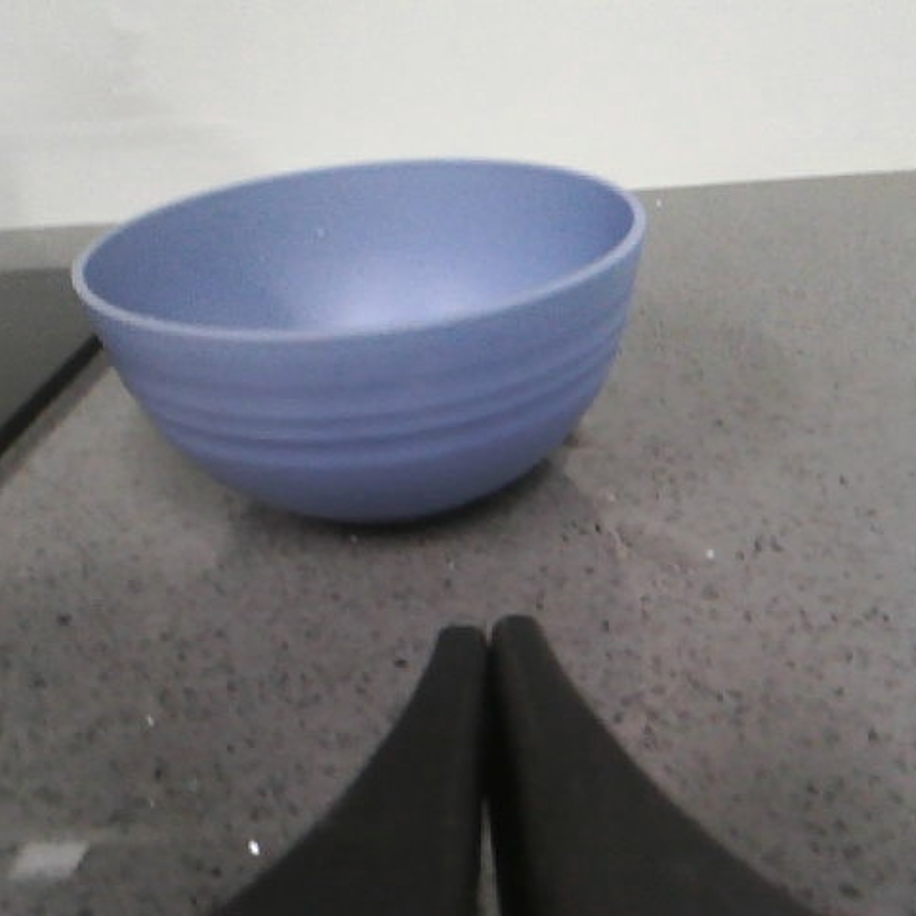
To face the light blue bowl near (365, 342) head-on, the arm should shift in its camera frame up.
The lateral correction needed for the light blue bowl near (365, 342) is to the left.
For the fingertips to be even with the light blue bowl near (365, 342), the arm must advance 8 centimetres.
